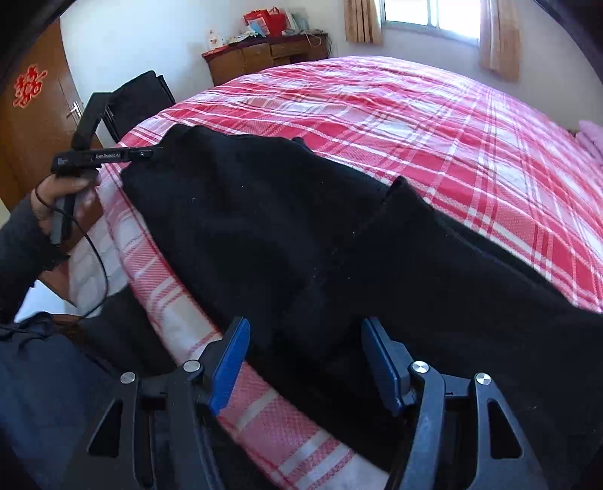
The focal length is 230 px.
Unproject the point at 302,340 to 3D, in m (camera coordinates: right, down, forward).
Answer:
(0.000, 0.041, 0.113)

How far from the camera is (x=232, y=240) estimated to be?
16.3 centimetres

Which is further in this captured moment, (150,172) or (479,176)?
(150,172)

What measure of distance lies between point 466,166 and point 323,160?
162mm

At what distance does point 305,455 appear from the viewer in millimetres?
90

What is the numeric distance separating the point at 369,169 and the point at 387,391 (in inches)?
7.07

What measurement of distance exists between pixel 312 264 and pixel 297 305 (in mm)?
29

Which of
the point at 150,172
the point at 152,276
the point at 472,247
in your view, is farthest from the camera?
the point at 150,172

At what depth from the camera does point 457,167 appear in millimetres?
191

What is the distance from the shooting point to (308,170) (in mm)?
181

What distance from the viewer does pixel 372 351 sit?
91mm

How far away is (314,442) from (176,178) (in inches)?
10.67

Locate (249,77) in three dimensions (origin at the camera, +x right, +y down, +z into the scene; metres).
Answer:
(-0.164, -0.555, 0.528)

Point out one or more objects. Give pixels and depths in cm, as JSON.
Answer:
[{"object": "pants", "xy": [302, 241], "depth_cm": 15.2}]

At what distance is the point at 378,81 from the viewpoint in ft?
1.396

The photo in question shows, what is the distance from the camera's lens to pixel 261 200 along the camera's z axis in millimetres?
178

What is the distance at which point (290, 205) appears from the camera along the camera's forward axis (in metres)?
0.171

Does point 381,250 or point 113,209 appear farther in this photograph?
point 113,209
